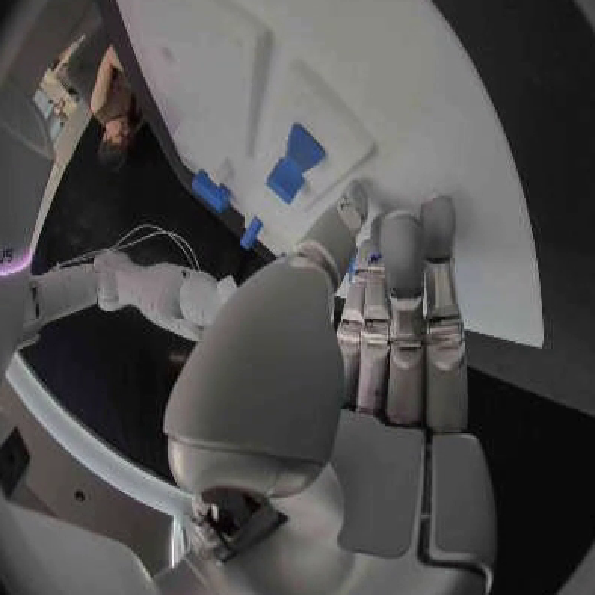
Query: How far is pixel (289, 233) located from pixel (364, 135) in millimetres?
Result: Approximately 185 mm
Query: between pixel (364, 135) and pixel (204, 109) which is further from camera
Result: Pixel (204, 109)
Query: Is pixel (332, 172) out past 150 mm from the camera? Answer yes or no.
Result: No
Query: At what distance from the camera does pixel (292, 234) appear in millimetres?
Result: Approximately 252 mm
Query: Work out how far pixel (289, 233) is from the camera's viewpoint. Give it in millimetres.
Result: Approximately 256 mm
